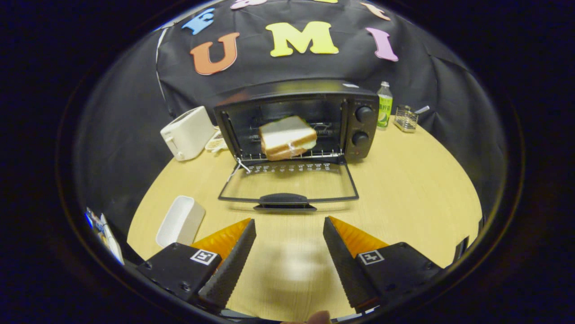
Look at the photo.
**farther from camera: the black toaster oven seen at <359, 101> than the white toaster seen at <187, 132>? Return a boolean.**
False

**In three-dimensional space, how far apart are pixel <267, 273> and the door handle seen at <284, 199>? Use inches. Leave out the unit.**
5.9

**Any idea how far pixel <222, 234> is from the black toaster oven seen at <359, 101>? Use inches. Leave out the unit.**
11.8

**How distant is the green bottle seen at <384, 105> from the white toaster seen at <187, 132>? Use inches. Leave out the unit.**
26.3

